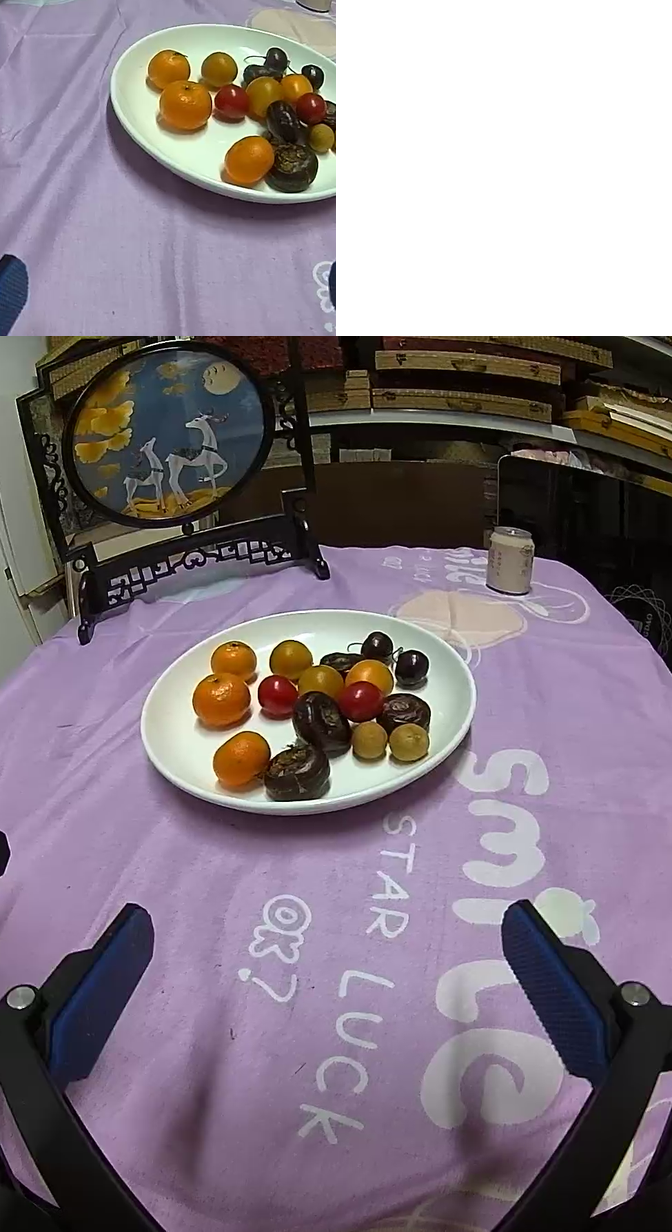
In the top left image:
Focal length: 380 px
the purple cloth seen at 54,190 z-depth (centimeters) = 27
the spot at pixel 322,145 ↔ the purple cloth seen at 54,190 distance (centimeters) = 23
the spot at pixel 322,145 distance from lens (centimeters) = 31
